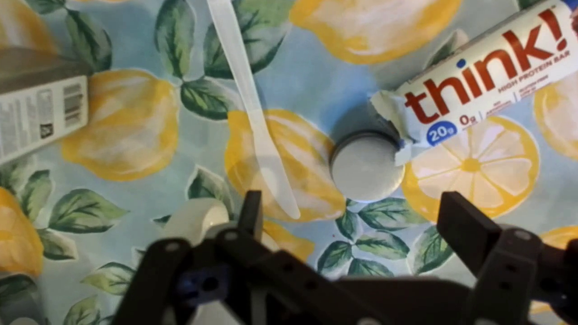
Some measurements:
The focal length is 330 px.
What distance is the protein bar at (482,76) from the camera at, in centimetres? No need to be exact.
About 16 cm.
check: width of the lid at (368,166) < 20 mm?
No.
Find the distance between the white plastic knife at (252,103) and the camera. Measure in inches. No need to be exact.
About 8 in.
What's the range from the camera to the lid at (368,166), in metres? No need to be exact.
About 0.20 m.
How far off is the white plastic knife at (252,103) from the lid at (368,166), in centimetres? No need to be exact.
About 8 cm.
